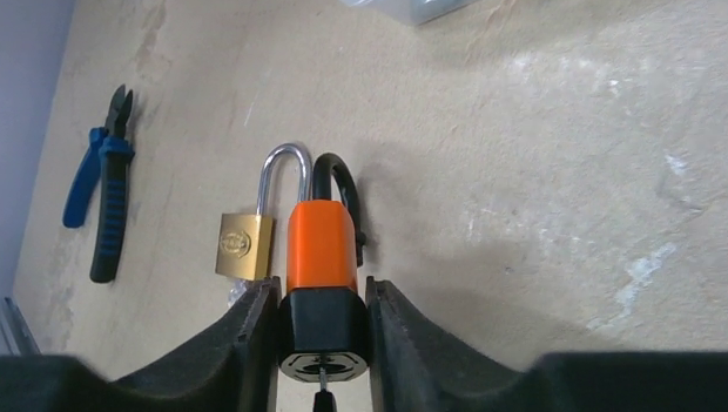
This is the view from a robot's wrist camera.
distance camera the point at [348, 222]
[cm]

Somewhere near 13.9 centimetres.

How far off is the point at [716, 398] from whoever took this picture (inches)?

It's about 1.4 inches away.

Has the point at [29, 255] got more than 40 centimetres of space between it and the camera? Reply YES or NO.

YES

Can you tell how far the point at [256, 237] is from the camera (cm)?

Somewhere near 23.8 centimetres.

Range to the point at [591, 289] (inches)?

Around 5.6 inches.

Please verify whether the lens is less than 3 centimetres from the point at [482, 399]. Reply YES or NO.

NO

